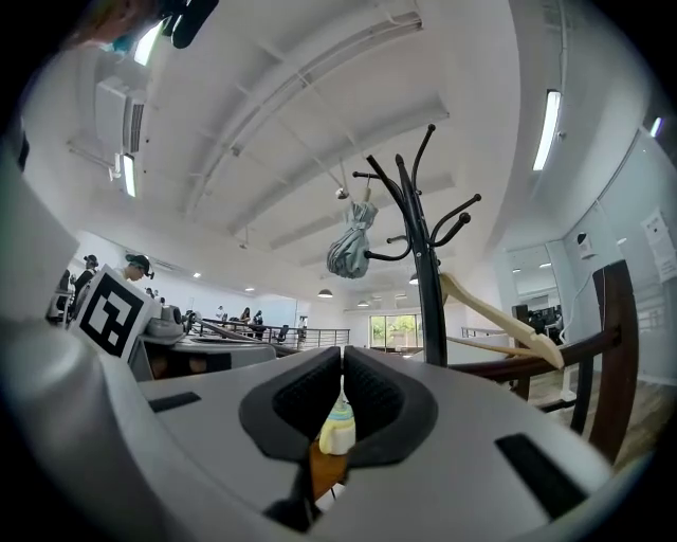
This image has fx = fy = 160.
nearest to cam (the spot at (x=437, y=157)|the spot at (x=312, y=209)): the spot at (x=437, y=157)
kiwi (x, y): no kiwi in view
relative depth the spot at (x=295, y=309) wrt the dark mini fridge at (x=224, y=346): no dark mini fridge visible
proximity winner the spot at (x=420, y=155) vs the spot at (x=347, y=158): the spot at (x=420, y=155)
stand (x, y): (x=423, y=275)
